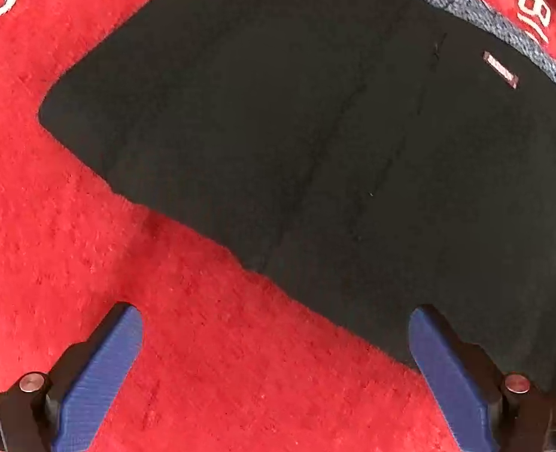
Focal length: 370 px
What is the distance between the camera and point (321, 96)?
about 7.0 inches
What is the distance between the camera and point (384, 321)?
about 6.9 inches
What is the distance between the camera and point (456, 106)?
about 7.4 inches
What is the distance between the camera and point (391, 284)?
about 6.8 inches
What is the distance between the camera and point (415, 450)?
about 7.4 inches
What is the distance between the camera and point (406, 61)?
about 7.3 inches
